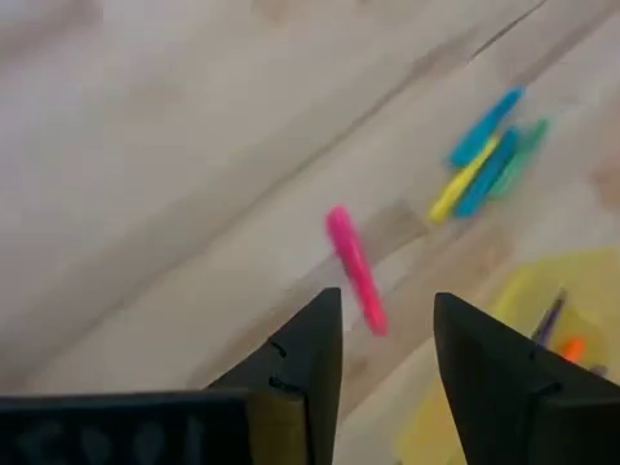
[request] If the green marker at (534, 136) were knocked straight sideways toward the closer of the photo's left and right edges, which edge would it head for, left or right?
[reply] right
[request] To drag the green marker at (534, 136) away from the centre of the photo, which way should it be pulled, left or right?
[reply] right
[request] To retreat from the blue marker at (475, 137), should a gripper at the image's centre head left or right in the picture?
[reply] left
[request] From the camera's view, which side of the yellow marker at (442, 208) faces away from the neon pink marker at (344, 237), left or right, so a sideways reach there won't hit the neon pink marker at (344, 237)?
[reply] right
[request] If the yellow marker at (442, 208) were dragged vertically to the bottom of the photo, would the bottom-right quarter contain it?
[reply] yes
